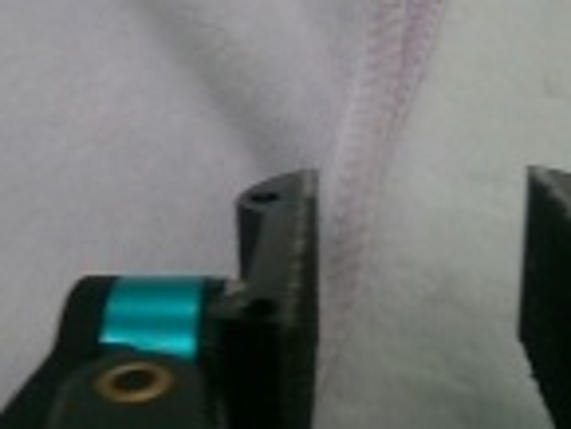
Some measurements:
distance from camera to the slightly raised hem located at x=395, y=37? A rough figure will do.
0.15 m.
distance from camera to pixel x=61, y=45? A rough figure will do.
0.16 m.
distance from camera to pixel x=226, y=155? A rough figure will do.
0.14 m.
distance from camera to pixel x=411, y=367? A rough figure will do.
0.12 m.
